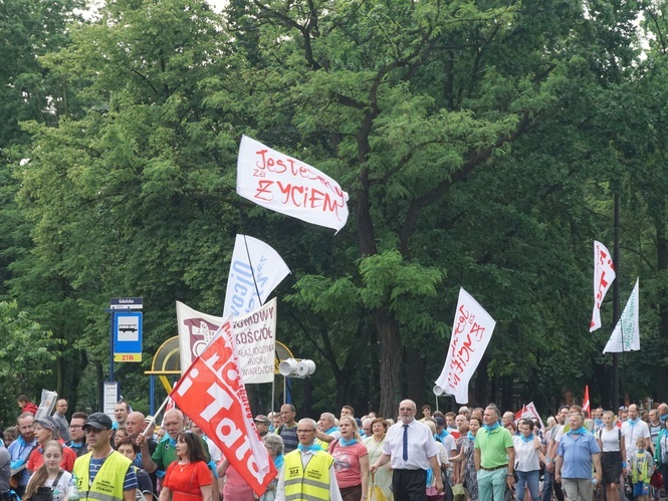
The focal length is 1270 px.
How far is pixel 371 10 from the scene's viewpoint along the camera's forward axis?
2918cm

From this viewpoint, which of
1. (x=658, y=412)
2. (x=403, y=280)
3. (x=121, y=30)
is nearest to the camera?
(x=658, y=412)

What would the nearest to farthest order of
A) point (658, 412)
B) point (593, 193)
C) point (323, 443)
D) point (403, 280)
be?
point (323, 443)
point (658, 412)
point (403, 280)
point (593, 193)

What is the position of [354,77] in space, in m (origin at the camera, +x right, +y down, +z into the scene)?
(0.45, -3.88, 28.44)

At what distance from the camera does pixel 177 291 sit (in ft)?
110

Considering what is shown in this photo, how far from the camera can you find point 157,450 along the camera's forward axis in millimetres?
11666

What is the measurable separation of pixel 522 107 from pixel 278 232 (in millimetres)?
7432

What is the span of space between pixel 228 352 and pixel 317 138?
22.4m

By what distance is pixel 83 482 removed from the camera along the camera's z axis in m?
8.79

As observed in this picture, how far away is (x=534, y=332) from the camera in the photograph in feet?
114

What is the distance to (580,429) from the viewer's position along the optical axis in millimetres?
18341

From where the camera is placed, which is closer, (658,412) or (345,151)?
(658,412)

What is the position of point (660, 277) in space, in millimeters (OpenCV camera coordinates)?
(12150, 1009, 47231)

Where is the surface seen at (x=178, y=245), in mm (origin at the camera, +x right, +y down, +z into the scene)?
(-3987, -129, 32455)

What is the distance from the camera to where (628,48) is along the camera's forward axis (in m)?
32.9

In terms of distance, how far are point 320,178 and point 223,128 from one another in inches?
627

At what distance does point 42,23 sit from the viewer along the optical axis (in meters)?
45.9

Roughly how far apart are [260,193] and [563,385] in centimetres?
4106

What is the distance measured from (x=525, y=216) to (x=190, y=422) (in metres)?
19.3

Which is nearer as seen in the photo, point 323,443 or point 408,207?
point 323,443

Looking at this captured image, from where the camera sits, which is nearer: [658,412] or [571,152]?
[658,412]

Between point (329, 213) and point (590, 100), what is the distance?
15.3 m

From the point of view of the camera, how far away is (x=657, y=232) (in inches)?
1898
